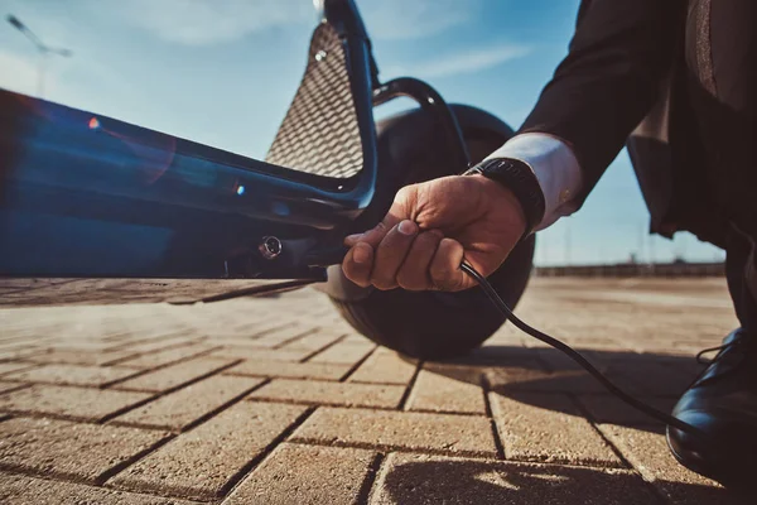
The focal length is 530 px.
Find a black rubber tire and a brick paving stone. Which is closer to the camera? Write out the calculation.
Black rubber tire: at (437, 309), depth ≈ 76.4 cm
Brick paving stone: at (400, 432), depth ≈ 52.6 cm
Depths: 52.6 < 76.4
Closer to the camera: brick paving stone
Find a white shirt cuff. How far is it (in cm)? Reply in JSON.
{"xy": [548, 171], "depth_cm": 52.7}
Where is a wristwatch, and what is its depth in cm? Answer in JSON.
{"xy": [516, 186], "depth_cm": 50.7}
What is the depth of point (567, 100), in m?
0.554
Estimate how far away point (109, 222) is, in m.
0.421
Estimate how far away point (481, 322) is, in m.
0.783
